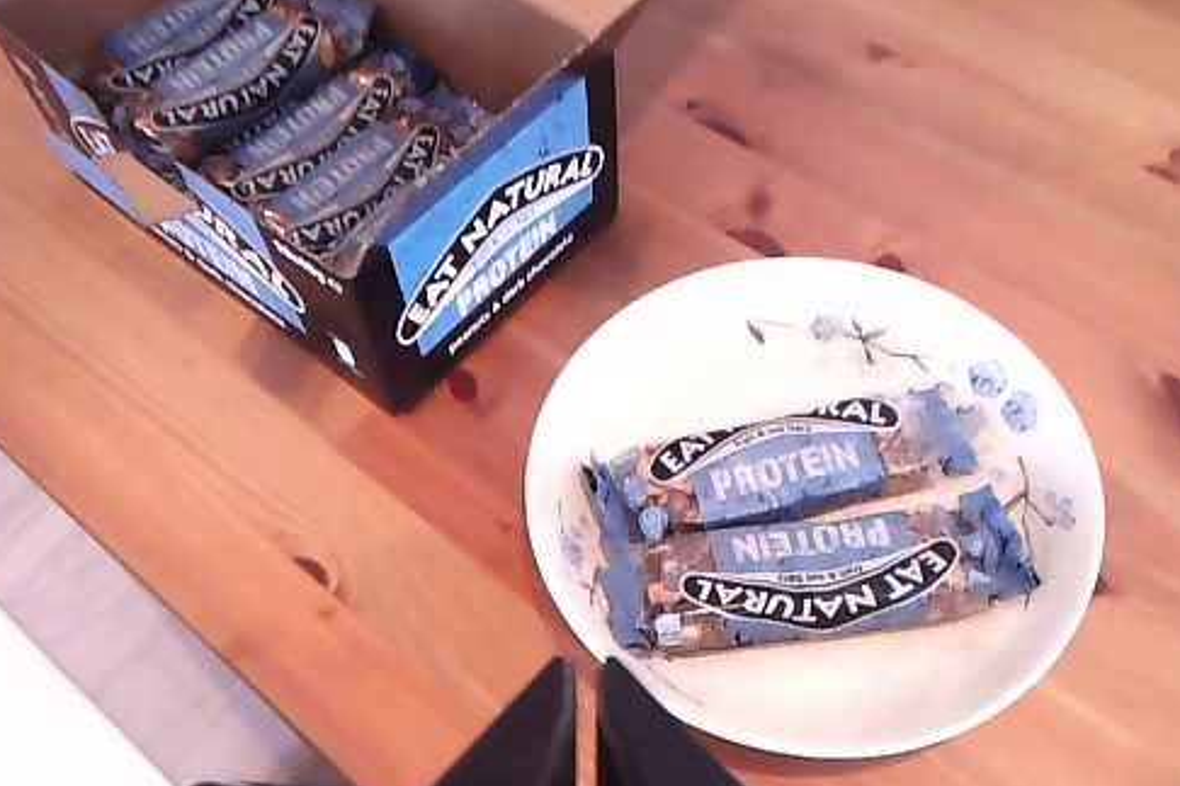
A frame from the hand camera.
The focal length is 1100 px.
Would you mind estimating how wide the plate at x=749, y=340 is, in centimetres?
19.4 centimetres
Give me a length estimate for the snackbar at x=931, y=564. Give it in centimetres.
13.9 centimetres
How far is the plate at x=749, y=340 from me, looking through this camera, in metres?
0.435 metres
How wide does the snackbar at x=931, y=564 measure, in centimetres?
4.1 centimetres
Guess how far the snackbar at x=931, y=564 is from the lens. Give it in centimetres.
36.3 centimetres
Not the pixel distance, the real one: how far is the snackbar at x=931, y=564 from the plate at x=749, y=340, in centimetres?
11.9 centimetres
